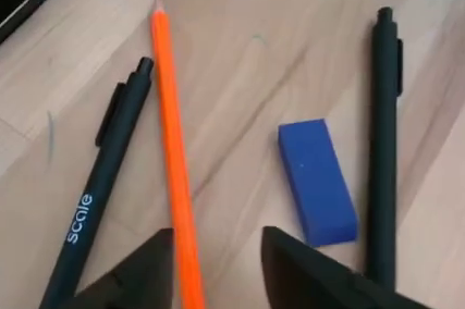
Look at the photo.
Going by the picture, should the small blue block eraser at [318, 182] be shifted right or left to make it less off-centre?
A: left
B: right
A
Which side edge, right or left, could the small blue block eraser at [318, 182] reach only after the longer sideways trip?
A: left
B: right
A
